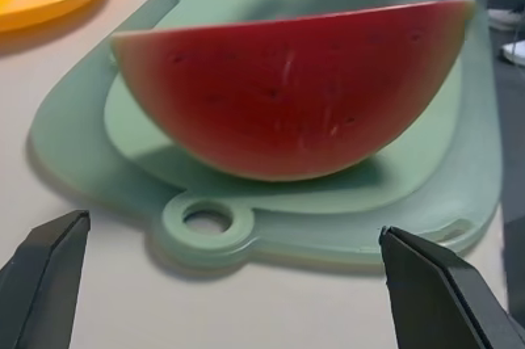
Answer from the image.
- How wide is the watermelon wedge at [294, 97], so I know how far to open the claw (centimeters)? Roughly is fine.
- 6 centimeters
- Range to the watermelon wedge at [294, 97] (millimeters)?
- 189 millimeters
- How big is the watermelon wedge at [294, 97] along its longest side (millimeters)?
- 111 millimeters
